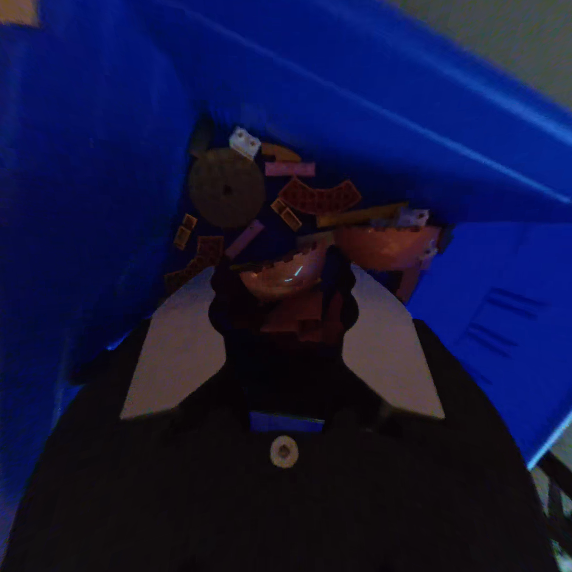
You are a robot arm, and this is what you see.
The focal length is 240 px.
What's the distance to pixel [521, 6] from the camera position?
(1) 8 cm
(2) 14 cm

(2)

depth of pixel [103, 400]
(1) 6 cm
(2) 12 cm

(1)

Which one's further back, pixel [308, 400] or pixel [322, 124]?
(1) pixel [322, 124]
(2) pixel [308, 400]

(2)

